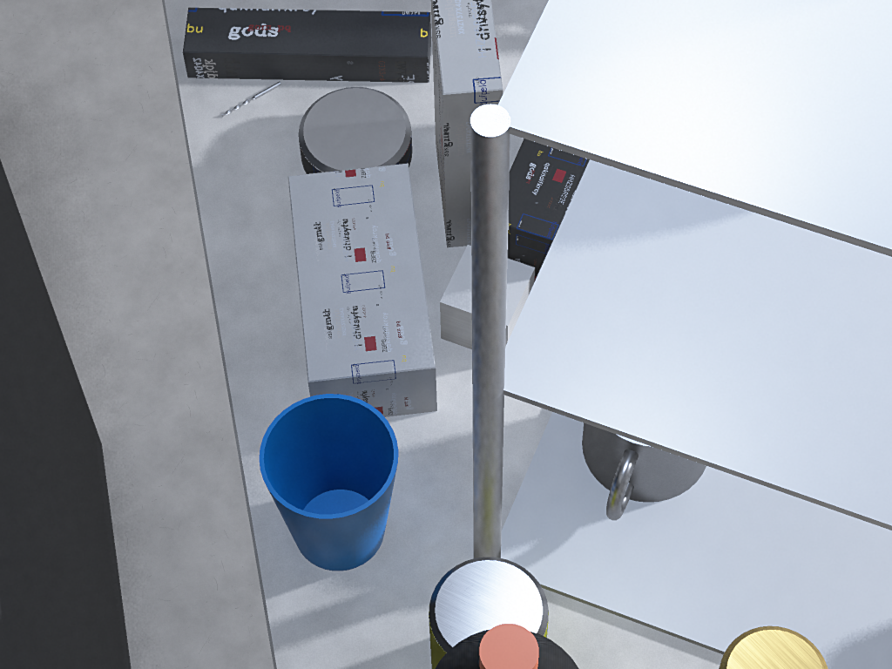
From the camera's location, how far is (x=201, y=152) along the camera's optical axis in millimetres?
1557

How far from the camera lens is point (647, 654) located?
1.348 metres

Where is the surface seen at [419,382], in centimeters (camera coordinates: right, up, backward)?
(-1.8, -3.3, -140.1)

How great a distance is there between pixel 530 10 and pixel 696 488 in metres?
0.438

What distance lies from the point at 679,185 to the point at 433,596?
423 millimetres

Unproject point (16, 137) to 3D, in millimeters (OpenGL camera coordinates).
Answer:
(-576, 264, -2720)

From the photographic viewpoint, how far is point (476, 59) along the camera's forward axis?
135.9 centimetres

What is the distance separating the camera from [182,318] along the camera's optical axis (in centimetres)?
257.6

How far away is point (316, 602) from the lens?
1370mm

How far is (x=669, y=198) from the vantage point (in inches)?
47.93

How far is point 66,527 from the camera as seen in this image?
1955 millimetres

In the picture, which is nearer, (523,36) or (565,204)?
(565,204)

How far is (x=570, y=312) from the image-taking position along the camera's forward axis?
1.179 meters

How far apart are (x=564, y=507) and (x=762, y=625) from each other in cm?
15.6

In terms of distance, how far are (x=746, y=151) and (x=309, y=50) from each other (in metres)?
0.695

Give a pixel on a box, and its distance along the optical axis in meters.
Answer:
[307, 44], 1.565 meters

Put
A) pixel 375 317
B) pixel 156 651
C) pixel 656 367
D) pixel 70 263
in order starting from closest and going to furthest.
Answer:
pixel 656 367, pixel 375 317, pixel 156 651, pixel 70 263

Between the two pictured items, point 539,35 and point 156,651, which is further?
point 156,651
